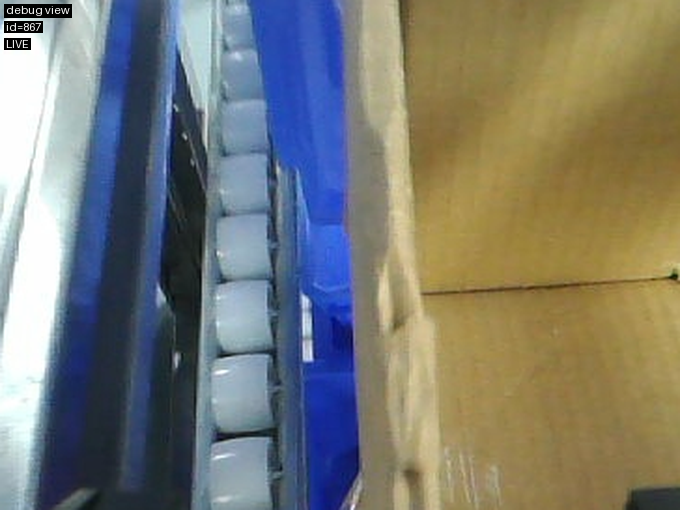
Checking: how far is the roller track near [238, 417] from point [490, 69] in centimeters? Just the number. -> 16.3
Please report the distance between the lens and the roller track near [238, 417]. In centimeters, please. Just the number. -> 34.8
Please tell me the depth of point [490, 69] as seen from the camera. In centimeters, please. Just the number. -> 26.5
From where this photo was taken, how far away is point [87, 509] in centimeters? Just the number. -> 9.9
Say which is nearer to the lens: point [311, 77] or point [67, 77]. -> point [311, 77]
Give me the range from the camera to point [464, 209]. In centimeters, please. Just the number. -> 31.5
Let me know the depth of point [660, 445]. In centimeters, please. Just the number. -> 31.7
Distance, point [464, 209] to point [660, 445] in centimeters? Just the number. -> 10.8
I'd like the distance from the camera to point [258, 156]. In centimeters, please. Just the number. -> 43.5
